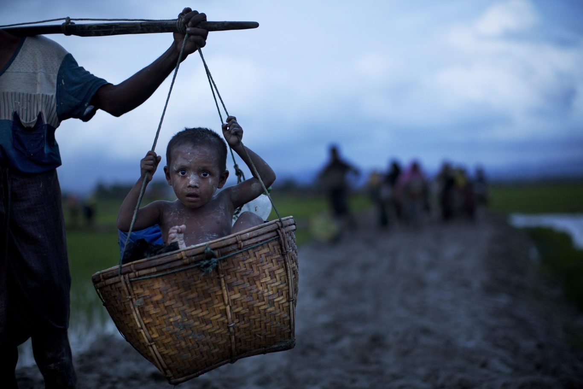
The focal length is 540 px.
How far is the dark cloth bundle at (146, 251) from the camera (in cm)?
216.2
